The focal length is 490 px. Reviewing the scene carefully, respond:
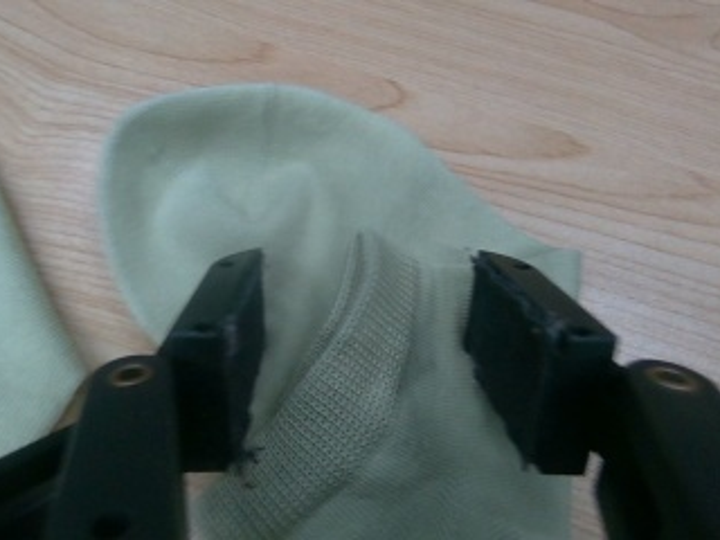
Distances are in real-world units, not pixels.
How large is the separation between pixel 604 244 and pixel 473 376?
0.060m

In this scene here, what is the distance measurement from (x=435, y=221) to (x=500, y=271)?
0.074 ft

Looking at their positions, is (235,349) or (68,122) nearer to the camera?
(235,349)

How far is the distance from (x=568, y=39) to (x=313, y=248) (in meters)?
0.113

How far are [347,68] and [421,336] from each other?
0.087m

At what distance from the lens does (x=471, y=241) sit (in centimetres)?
10.6

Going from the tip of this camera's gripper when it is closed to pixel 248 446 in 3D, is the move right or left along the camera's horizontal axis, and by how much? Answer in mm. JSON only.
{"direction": "left", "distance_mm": 18}

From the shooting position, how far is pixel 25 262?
0.109 meters

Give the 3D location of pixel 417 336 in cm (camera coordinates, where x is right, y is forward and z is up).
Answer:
(1.1, 9.3, -1.2)

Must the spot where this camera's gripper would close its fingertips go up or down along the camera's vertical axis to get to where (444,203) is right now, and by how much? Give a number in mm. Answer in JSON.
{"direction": "up", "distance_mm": 21}

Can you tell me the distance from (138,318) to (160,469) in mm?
65

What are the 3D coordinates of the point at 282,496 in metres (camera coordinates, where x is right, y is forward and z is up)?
(-0.013, 0.078, -0.036)

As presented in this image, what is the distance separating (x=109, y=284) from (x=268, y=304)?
0.143ft

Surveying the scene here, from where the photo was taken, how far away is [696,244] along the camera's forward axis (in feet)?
0.431

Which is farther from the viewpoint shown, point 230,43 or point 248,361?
point 230,43

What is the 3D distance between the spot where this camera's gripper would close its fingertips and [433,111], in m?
0.061

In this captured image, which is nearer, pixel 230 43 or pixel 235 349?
pixel 235 349

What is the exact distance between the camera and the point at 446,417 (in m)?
0.087

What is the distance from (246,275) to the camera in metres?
0.085

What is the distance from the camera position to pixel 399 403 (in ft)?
0.285

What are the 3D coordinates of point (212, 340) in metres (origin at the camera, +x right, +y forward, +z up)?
(-0.020, 0.066, -0.010)

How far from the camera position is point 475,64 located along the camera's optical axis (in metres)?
0.147

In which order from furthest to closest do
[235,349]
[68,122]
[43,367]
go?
[68,122] → [43,367] → [235,349]

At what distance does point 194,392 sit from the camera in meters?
0.068

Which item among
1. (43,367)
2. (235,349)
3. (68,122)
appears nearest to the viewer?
(235,349)

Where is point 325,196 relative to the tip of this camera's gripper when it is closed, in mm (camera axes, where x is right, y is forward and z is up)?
(-8, 8, 24)

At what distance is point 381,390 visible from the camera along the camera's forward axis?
85mm
